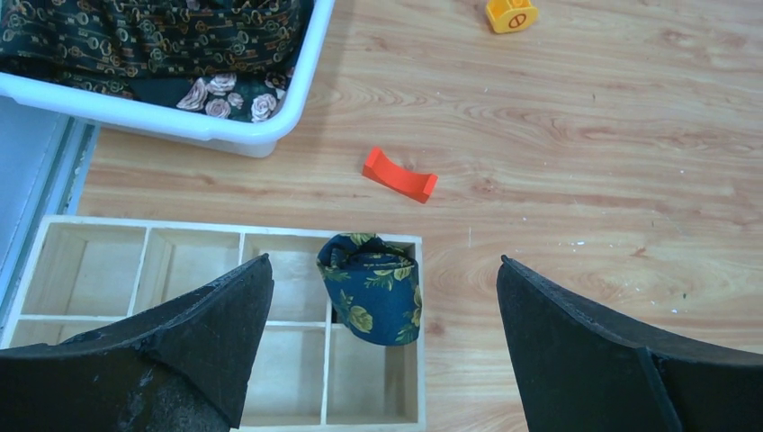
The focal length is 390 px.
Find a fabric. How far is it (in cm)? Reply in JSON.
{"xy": [369, 272], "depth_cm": 28.3}
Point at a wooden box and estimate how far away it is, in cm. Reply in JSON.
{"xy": [110, 265], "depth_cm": 34.4}
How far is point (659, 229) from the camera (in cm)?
46.3
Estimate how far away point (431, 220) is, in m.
0.419
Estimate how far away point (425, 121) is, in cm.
46.1
